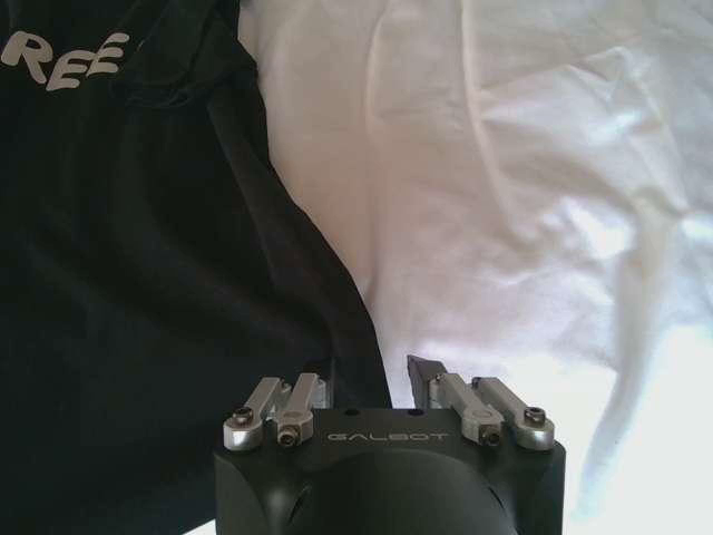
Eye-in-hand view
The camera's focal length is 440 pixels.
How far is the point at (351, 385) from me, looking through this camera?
0.227 m
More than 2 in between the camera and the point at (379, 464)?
Yes
